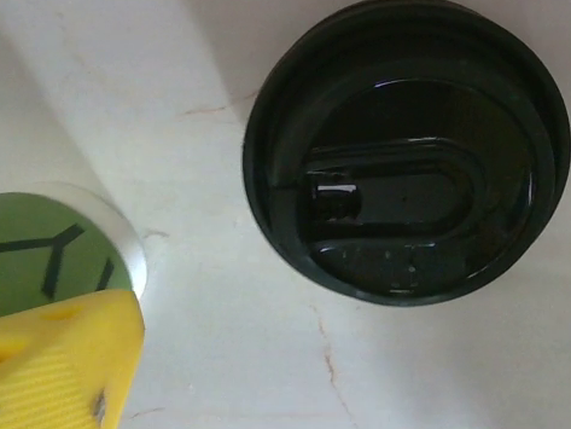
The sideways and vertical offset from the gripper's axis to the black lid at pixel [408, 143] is 1.1 centimetres to the right and 2.2 centimetres up.
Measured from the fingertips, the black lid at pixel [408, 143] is 4.1 centimetres away.
